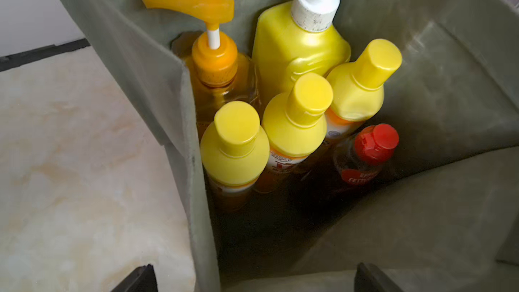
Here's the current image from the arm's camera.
[request] If the orange pump bottle @ 215,63 were pushed straight away from the yellow pump bottle @ 294,45, which way would it move from the camera's view, left or right?
[reply] left
[request] Which way would a fan aimed from the orange pump bottle @ 215,63 at the yellow pump bottle @ 294,45 push the air, left or right as seen by the camera?
[reply] right
